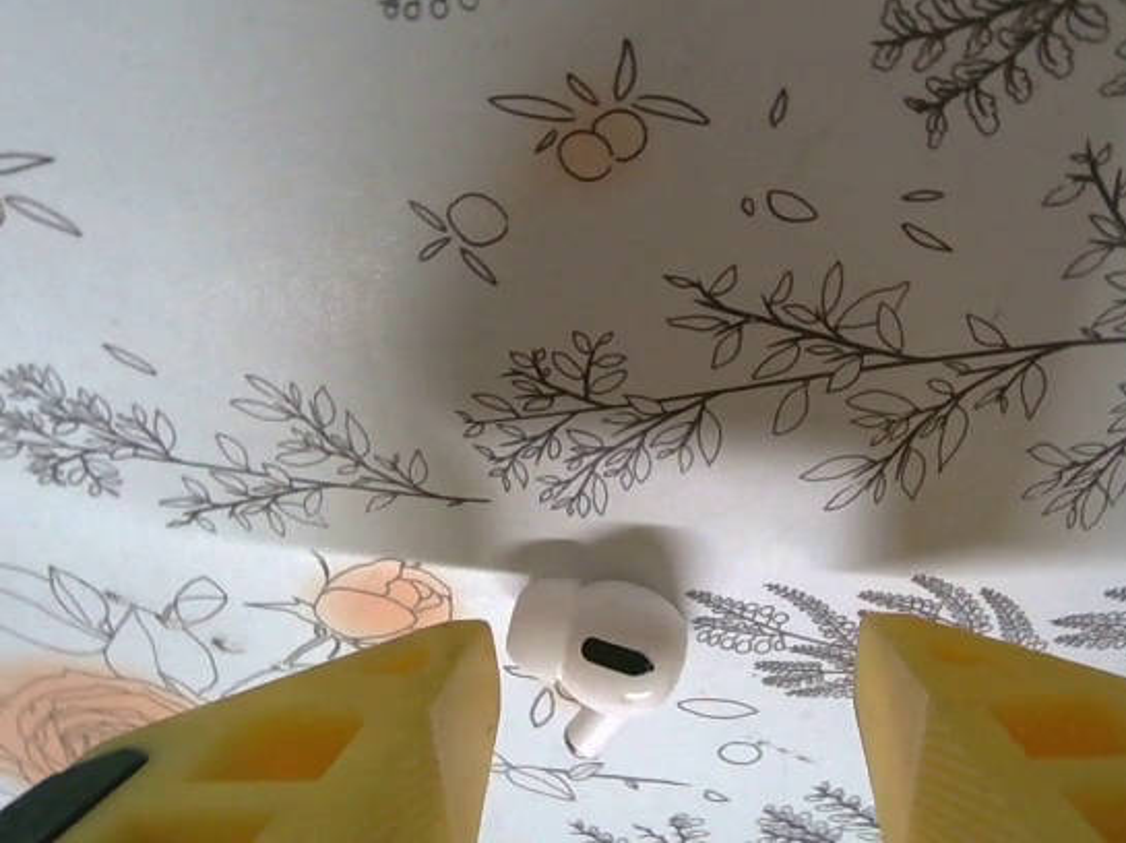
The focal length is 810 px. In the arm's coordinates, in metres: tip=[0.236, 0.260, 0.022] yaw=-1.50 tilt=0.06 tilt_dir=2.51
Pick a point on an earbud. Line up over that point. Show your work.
Earbud: at (604, 641)
Going straight down, the gripper lands at: (678, 627)
Error right in the picture ≈ -0.008 m
Error up in the picture ≈ 0.000 m
Picture right, in the arm's axes = (cos(yaw), sin(yaw)) = (cos(-1.50), sin(-1.50)) = (0.071, -0.997)
Picture up, in the arm's axes = (-sin(yaw), cos(yaw)) = (0.997, 0.071)
Move = error right · picture right + error up · picture up = -0.008 · (0.071, -0.997) + 0.000 · (0.997, 0.071) = (-0.001, 0.008) m
Target = tip + move = (0.236, 0.260) + (-0.001, 0.008) = (0.235, 0.268) m
Length of the move = √((-0.001)² + 0.008²) = 0.008 m
Lined up to begin with (within 0.02 m)? 0.008 < 0.02, so yes
